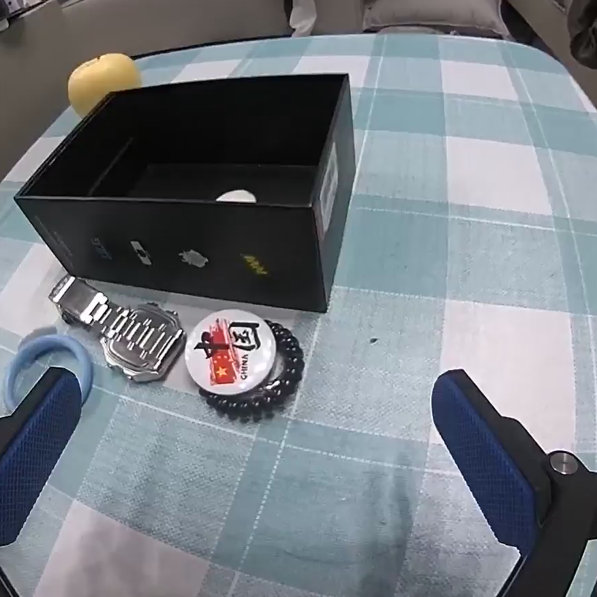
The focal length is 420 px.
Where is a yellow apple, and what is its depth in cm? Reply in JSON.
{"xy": [104, 74], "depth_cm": 34.5}
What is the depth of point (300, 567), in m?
0.128
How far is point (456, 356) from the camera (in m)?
0.175
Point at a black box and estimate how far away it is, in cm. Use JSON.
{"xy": [123, 204], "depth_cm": 18.6}
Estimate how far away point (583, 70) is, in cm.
63.9
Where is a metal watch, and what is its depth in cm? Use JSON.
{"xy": [142, 339], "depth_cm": 19.9}
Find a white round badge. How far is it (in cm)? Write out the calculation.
Pixel: (233, 345)
Edges: (185, 352), (276, 352)
Size in the image = 276 − 185 = 91 px
Actual size ≈ 4.2 cm
Distance from the camera = focal length × actual size ÷ size in the image = 420 × 4.2 ÷ 91 = 19.4 cm
